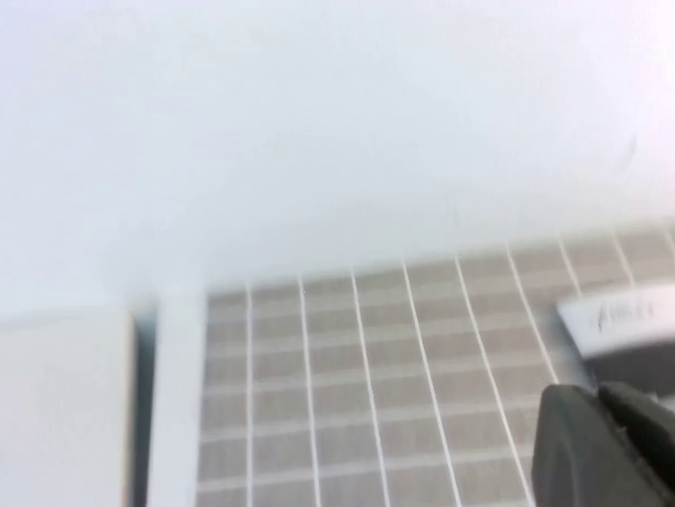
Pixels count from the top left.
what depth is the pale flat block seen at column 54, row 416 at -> 56.4 centimetres.
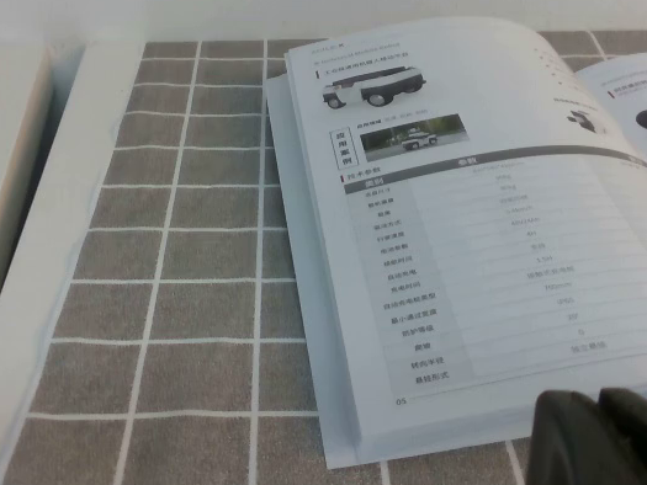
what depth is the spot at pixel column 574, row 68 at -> 58.6 centimetres.
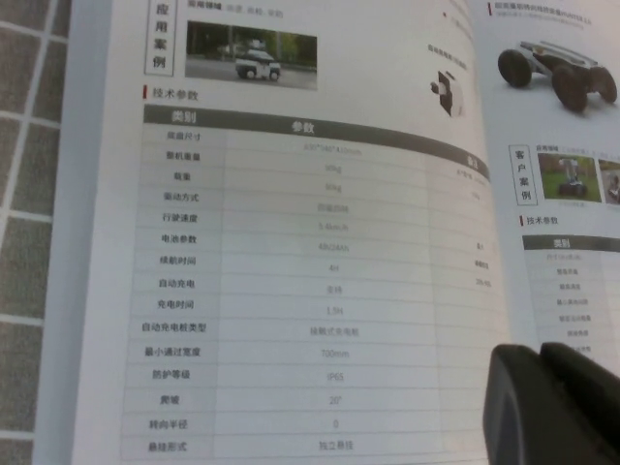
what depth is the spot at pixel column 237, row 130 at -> 23.4 centimetres.
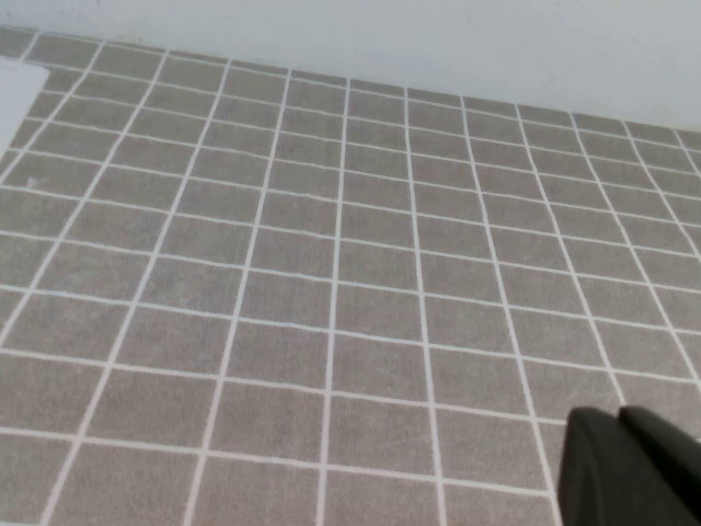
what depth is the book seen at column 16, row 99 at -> 45.5 centimetres.
